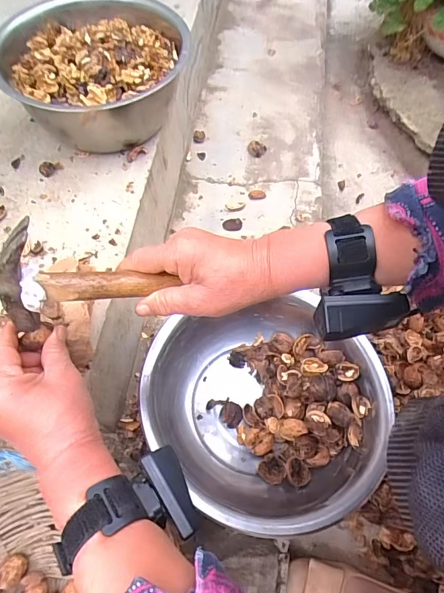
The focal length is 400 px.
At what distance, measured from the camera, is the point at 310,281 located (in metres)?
0.33

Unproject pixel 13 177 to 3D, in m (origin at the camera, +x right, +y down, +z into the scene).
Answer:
(-0.288, -0.165, 0.562)

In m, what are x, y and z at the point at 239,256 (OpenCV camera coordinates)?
(0.014, -0.032, 0.325)

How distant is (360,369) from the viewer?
538 millimetres

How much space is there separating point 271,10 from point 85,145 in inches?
32.01

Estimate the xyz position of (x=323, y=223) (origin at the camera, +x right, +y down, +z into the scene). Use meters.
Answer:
(0.084, -0.060, 0.333)

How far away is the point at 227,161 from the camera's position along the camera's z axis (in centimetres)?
78.2

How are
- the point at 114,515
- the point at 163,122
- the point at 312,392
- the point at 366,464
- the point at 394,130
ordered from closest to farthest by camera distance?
the point at 114,515
the point at 366,464
the point at 312,392
the point at 163,122
the point at 394,130

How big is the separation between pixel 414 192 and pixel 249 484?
379mm

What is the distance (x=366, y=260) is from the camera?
1.032ft

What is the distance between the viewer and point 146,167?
0.57 m

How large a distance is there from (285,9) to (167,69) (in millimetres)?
769

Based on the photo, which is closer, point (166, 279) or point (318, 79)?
point (166, 279)

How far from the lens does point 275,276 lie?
0.33 m

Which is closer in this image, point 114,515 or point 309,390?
point 114,515

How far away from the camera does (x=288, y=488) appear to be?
498 mm

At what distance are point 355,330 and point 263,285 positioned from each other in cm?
8.1

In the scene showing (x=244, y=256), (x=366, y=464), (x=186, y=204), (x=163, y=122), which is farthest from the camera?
(x=186, y=204)

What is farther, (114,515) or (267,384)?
(267,384)

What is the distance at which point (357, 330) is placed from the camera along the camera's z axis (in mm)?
320

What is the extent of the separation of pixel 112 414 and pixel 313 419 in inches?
10.00

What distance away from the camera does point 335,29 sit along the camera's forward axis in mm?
1121

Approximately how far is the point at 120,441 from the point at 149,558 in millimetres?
303
